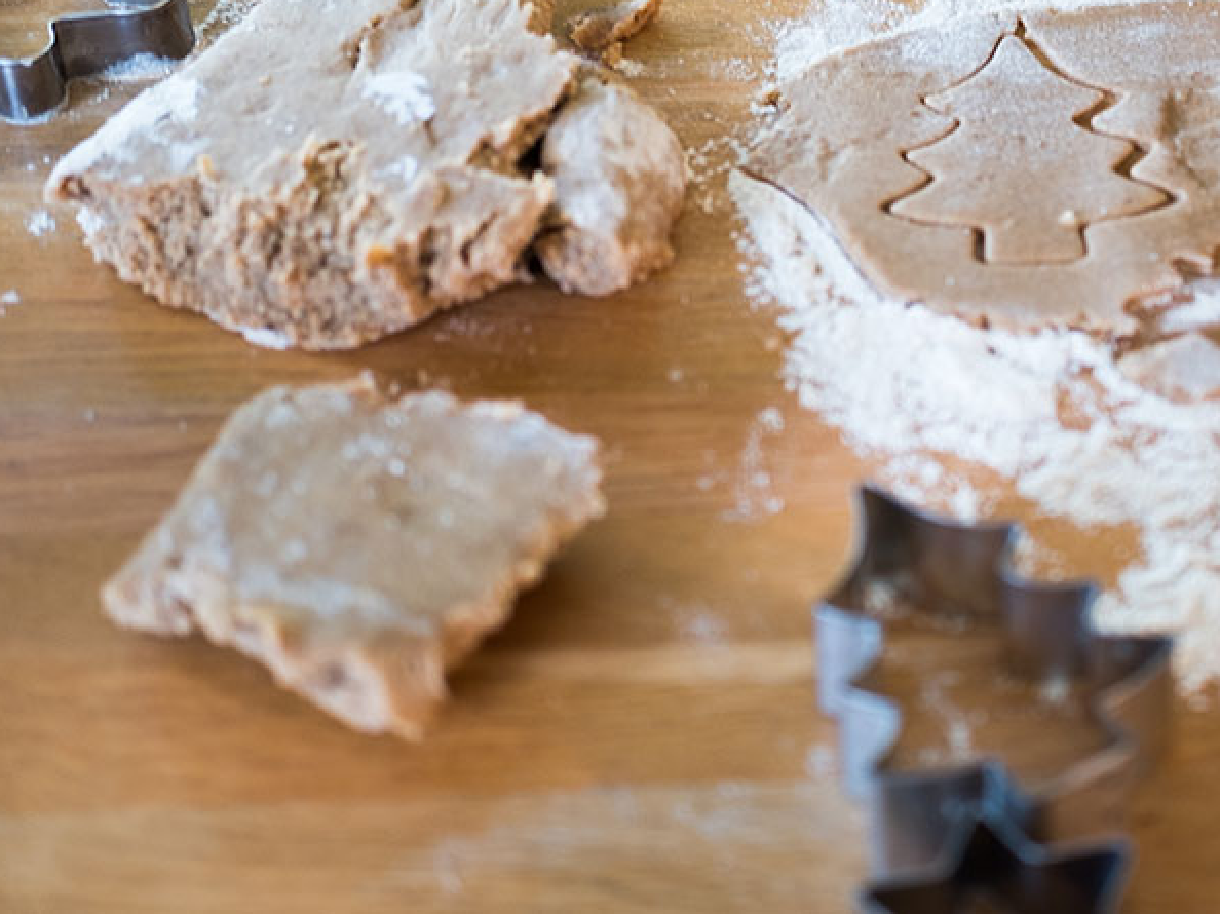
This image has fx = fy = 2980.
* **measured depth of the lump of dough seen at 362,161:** 0.760 meters
